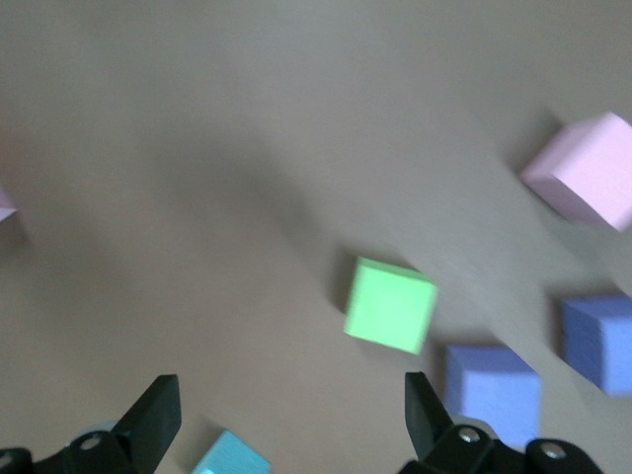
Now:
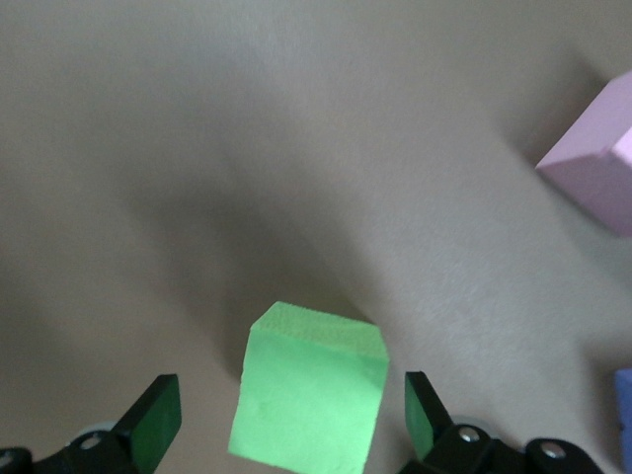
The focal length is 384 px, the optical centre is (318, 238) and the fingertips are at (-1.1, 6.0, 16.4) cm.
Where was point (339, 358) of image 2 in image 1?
[405, 284]
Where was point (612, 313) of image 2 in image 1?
[562, 267]
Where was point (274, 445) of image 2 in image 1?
[371, 330]
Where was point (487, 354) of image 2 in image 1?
[486, 289]
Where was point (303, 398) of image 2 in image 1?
[387, 305]
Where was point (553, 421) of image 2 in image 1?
[524, 329]
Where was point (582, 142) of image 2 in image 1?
[542, 165]
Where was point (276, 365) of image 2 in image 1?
[372, 287]
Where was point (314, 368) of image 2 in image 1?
[392, 289]
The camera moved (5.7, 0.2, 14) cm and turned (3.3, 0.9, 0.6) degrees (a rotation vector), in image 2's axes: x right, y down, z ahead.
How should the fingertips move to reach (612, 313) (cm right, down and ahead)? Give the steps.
Same point in image 1: (562, 267)
Lens distortion: small
Corrected for the turn = (562, 267) rotated by (-3.3, -0.9, -0.6) degrees = (555, 286)
Shift in x = 555 − 612 = -57 px
Pixels from centre = 555 − 318 = 237 px
Depth = (focal length × move right − pixels from centre × move ahead) / shift = (384 × 5.7 − 237 × 14) / (-57) = (2188.8 − 3318) / (-57) = -1129.2 / (-57) = 19.8 cm
Right of the camera ≈ 15.4 cm
Down from the camera ≈ 3.9 cm
From the fingertips = (right, down, depth) − fingertips = (15.4, 3.9, 19.8) − (-1.1, 6.0, 16.4) = (16.5, -2.1, 3.4) cm
Between the fingers? no
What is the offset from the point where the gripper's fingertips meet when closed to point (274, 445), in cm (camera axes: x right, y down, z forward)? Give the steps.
Same point in image 1: (371, 330)
Lens distortion: small
Corrected for the turn = (371, 330) rotated by (-3.3, -0.9, -0.6) degrees = (367, 353)
Shift in x = 367 − 274 = 93 px
Pixels from centre = 367 − 318 = 49 px
Depth = (focal length × move right − pixels from centre × move ahead) / shift = (384 × 5.7 − 49 × 14) / 93 = (2188.8 − 686) / 93 = 1502.8 / 93 = 16.2 cm
Right of the camera = (x − centre x) × depth / focal length = (274 − 318) × 16.2 / 384 = -1.9 cm
Down from the camera = (y − centre y) × depth / focal length = (445 − 238) × 16.2 / 384 = 8.7 cm
From the fingertips = (right, down, depth) − fingertips = (-1.9, 8.7, 16.2) − (-1.1, 6.0, 16.4) = (-0.8, 2.7, -0.2) cm
Between the fingers? no
